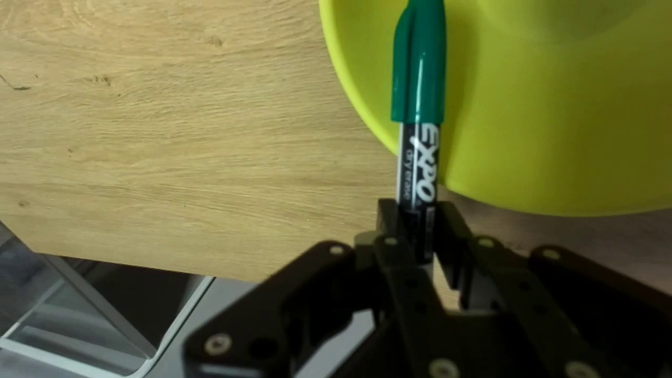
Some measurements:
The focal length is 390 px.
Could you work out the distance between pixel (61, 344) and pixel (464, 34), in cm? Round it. 121 centimetres
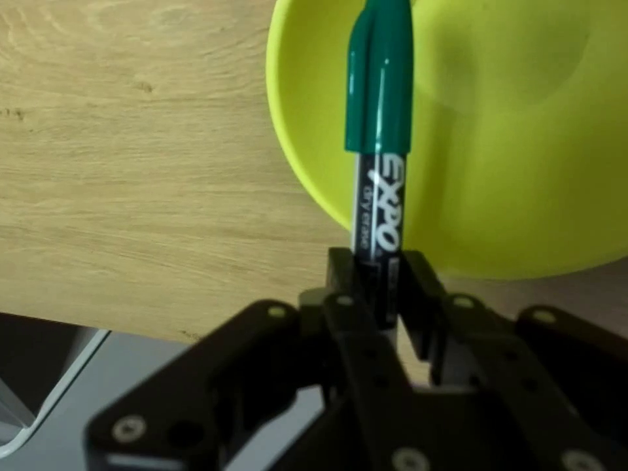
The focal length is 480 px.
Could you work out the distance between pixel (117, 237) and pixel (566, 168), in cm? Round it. 34 centimetres
